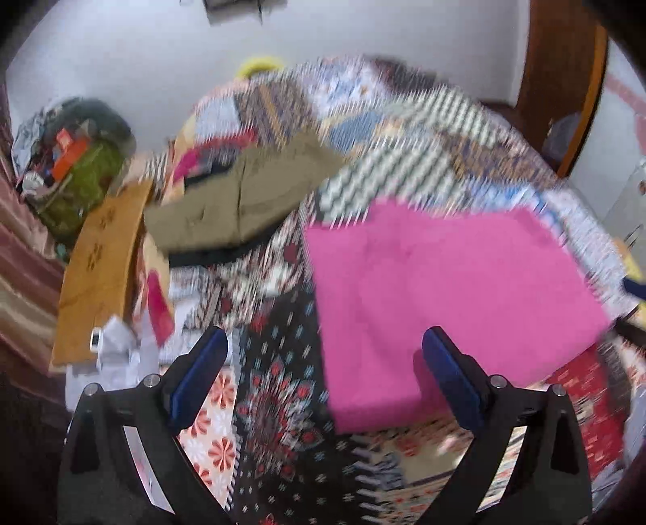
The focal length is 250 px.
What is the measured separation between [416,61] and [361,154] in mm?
1551

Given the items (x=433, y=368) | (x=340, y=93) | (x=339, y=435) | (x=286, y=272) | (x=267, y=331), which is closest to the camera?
(x=433, y=368)

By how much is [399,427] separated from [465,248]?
14.1cm

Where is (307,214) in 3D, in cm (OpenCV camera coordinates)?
(-2.1, -5.6, 30.1)

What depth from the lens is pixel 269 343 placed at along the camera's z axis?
21.4 centimetres

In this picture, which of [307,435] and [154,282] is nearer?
[307,435]

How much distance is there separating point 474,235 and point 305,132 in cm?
35.3

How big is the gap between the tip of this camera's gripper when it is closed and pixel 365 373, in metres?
0.045

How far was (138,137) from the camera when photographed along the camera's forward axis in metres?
1.081

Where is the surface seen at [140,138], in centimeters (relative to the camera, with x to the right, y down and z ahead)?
(-114.9, -75.9, 109.4)

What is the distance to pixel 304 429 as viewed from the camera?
14.3 cm

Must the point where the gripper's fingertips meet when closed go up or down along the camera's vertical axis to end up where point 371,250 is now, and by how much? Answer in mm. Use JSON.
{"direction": "up", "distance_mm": 42}

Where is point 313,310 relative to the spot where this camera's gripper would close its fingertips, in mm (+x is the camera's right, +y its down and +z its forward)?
(-9, 7, 74)

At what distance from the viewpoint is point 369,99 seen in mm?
486

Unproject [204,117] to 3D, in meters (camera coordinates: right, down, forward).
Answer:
(-0.322, -0.382, 0.530)

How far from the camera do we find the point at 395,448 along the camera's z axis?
11.6 centimetres

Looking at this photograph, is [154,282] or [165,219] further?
[165,219]

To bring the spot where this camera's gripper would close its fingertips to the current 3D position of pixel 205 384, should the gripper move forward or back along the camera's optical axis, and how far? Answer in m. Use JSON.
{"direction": "back", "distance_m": 0.050}

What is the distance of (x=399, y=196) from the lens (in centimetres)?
29.6

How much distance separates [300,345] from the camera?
0.191m

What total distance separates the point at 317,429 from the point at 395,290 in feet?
0.363

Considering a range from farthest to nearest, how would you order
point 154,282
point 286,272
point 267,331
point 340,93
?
point 340,93, point 154,282, point 286,272, point 267,331

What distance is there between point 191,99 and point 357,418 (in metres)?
1.581

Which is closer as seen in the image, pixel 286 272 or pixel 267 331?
pixel 267 331

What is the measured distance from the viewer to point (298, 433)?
142mm

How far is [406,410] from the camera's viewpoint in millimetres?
118

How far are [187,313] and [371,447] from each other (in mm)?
276
